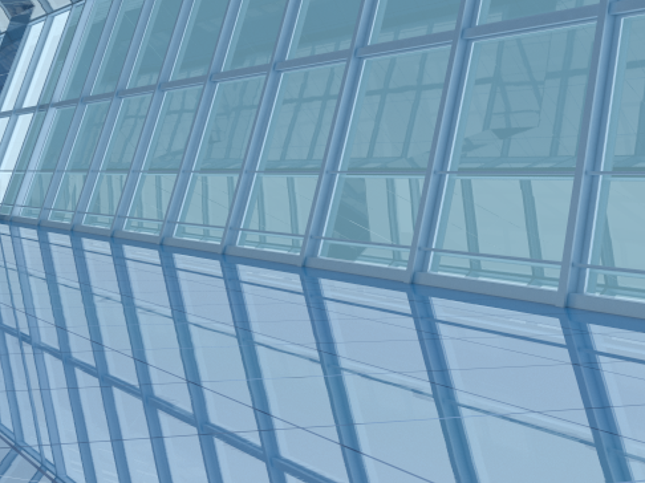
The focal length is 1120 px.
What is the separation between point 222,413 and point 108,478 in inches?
41.0

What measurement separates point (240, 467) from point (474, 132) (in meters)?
40.9

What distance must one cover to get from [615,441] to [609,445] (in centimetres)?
8

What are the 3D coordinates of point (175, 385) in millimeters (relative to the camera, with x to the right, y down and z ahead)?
(-610, 555, 5162)

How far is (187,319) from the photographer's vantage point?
7539mm

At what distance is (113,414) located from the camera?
4.50 metres

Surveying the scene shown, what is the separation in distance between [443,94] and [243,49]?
88.9ft

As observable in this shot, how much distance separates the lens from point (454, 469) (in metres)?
3.91

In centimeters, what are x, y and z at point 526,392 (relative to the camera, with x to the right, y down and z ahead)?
(83, 56, 536)

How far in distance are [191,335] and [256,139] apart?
7958 mm

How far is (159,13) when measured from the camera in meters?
38.5

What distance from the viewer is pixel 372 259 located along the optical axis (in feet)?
132

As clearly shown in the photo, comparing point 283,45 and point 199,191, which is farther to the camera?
point 199,191

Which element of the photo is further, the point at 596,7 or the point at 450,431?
the point at 596,7

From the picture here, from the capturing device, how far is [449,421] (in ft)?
15.3

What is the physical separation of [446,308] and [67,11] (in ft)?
56.1

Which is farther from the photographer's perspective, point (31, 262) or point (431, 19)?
point (431, 19)

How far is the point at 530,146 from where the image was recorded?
4589 centimetres

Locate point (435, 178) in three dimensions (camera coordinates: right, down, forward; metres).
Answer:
(1.05, -0.57, 11.04)

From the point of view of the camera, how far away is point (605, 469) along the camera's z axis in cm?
401

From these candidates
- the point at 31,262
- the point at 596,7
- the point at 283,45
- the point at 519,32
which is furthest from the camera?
the point at 283,45

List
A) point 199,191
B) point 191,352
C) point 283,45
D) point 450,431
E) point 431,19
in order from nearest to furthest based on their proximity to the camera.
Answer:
point 450,431, point 191,352, point 283,45, point 199,191, point 431,19

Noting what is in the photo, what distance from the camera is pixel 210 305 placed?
8.38 metres
